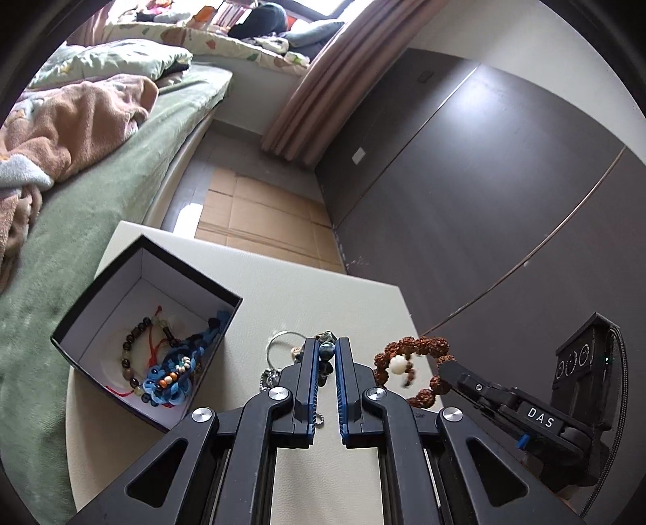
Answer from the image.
**Question:** I want to know how far the spot at column 159, row 327 is from the spot at column 226, row 119. Answer in cm. Format: JSON
**Answer:** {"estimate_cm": 163.8}

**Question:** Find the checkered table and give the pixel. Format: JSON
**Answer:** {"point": null}

**Question:** Can you see a white table? Format: JSON
**Answer:** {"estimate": true}

**Question:** Quick one: the spot at column 358, row 271 or the dark wardrobe wall @ column 484, row 201, which is farther out from the camera? Format: JSON
**Answer:** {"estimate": "spot at column 358, row 271"}

**Question:** what is distance of the spot at column 351, row 176 to the camera
Answer in cm. Format: JSON
**Answer:** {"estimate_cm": 127.1}

